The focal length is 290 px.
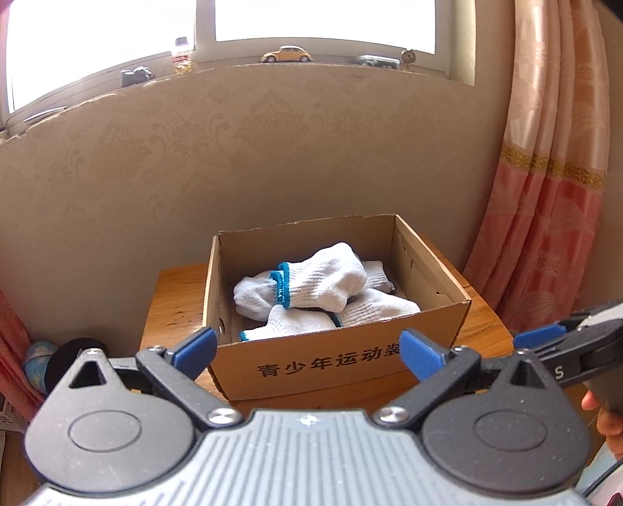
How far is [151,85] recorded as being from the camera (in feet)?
1.486

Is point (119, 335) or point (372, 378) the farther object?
point (119, 335)

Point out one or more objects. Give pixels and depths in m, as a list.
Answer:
- toy car (285, 53): 0.511 m

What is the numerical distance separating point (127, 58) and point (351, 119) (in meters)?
0.577

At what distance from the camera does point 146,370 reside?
0.248ft

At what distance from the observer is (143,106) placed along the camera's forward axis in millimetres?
473

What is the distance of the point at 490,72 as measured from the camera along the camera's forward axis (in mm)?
585

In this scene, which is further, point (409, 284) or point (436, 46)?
point (436, 46)

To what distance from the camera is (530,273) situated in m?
0.802

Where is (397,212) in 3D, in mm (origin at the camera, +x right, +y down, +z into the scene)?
(253, -140, 785)

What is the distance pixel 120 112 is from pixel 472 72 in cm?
89.5

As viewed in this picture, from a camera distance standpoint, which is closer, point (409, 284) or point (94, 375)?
point (94, 375)

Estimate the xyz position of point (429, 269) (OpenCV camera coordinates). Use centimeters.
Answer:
(16.5, 1.1, 37.0)

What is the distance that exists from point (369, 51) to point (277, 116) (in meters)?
0.316

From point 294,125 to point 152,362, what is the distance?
60.6 cm

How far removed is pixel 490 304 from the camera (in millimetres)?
926

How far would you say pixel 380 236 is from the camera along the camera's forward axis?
475 mm

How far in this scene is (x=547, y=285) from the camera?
77.8 cm
